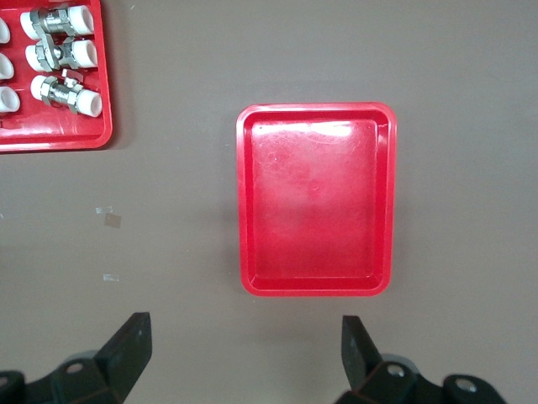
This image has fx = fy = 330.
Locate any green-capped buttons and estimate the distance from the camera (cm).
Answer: not found
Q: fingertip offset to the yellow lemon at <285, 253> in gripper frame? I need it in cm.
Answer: yellow lemon not visible
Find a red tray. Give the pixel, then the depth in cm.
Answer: <315, 197>, 57.7 cm
